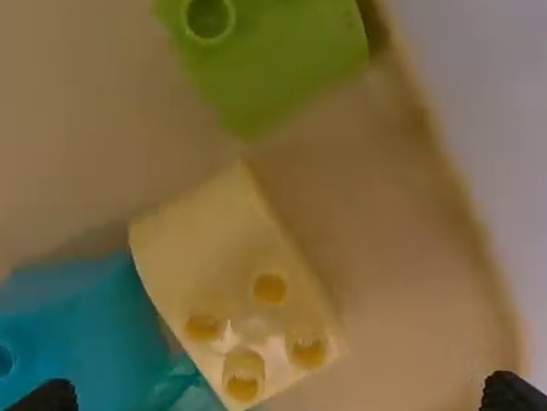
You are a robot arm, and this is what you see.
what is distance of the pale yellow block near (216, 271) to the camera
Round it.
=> 12 cm
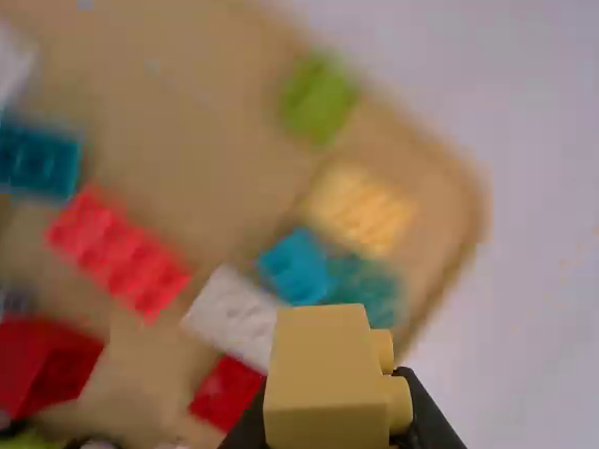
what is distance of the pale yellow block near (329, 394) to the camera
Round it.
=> 6 cm
